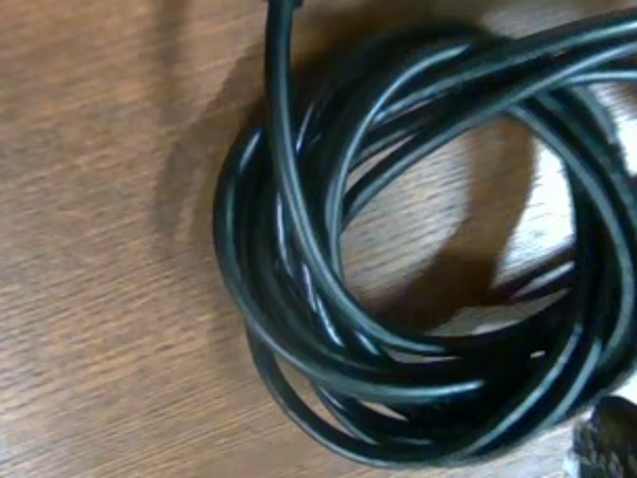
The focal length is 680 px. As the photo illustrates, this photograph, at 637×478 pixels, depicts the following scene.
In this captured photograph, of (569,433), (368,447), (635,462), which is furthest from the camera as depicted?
(569,433)

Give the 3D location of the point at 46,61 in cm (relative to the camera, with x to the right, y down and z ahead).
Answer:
(-6.3, -4.1, 15.1)

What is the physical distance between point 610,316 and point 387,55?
0.287ft

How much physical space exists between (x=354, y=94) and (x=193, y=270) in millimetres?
63

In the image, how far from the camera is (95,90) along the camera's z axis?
156mm

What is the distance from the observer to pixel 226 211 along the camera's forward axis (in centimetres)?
16.2

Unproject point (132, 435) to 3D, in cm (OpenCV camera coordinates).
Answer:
(-5.2, 5.5, 19.0)

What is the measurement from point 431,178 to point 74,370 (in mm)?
109

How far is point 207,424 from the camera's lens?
0.640ft

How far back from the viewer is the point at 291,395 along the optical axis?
0.186 meters

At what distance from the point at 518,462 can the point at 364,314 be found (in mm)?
97

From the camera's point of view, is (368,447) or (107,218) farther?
(368,447)

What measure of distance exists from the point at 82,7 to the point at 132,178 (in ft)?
0.139

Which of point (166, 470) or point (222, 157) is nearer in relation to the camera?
point (222, 157)

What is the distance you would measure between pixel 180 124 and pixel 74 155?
1.06 inches

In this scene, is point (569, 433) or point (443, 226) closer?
point (443, 226)

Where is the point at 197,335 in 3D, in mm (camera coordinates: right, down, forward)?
(-33, 26, 185)

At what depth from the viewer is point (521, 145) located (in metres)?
0.189

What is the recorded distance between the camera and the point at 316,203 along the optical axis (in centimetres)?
15.5

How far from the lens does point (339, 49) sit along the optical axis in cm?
16.8

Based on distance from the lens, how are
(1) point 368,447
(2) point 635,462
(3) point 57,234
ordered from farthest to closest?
(1) point 368,447, (3) point 57,234, (2) point 635,462

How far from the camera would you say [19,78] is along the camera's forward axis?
0.151 m

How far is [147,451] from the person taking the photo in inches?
7.61
